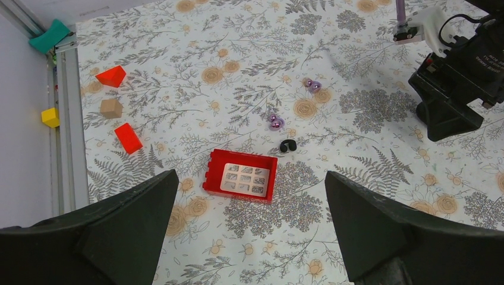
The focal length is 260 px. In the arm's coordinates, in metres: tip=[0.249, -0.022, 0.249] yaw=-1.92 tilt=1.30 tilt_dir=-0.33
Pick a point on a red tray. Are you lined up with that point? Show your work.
Red tray: pixel (215, 172)
Where the gripper would land if lowered vertically: (259, 226)
Gap right in the picture ≈ -0.065 m
Gap up in the picture ≈ 0.076 m
Picture right, in the arm's axes = (cos(yaw), sin(yaw)) = (cos(-1.92), sin(-1.92)) = (-0.342, -0.940)
Picture up, in the arm's axes = (-sin(yaw), cos(yaw)) = (0.940, -0.342)
Move = gap right * picture right + gap up * picture up = -0.065 * (-0.342, -0.940) + 0.076 * (0.940, -0.342) = (0.094, 0.035) m
New position = tip + move = (0.249, -0.022) + (0.094, 0.035) = (0.343, 0.013) m
Length of the move = sqrt(0.094^2 + 0.035^2) = 0.100 m
Lined up (within 0.02 m)? 0.100 >= 0.02, so no
